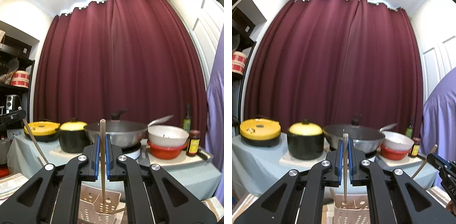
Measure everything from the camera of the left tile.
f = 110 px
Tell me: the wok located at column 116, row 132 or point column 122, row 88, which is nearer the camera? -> wok located at column 116, row 132
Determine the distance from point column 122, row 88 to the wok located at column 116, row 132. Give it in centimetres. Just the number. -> 52.0
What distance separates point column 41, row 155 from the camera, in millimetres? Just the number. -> 187
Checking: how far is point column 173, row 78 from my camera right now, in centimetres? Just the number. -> 75.5
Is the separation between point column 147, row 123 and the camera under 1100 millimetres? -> yep
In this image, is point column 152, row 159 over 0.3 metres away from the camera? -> yep
